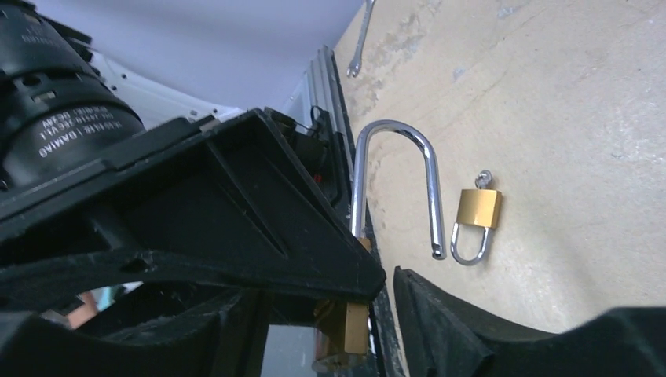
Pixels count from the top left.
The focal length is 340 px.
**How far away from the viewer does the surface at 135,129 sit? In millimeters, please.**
143 mm

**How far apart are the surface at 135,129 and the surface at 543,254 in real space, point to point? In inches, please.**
10.4 in

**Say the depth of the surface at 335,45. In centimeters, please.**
72.1 cm

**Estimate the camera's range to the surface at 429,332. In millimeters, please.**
92 mm

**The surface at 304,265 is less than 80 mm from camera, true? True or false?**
False

